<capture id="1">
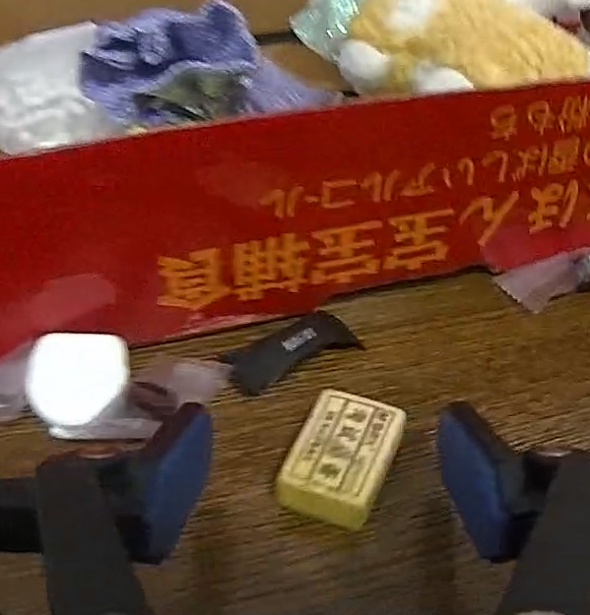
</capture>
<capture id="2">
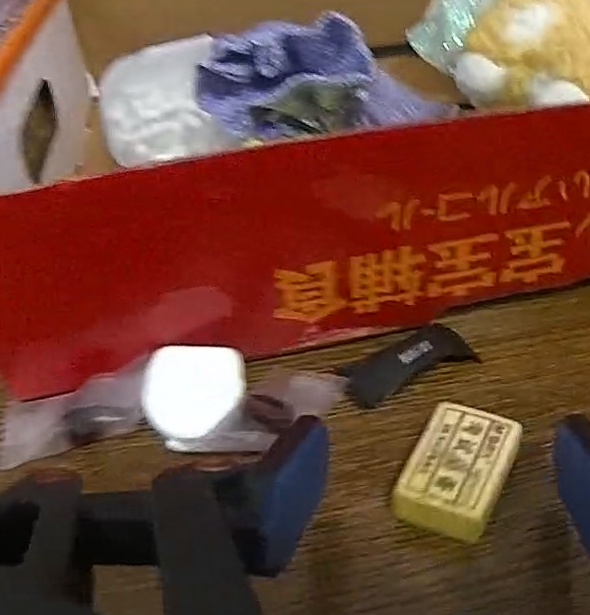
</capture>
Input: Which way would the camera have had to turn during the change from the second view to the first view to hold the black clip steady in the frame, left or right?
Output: left
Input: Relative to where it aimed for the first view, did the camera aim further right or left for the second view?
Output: left
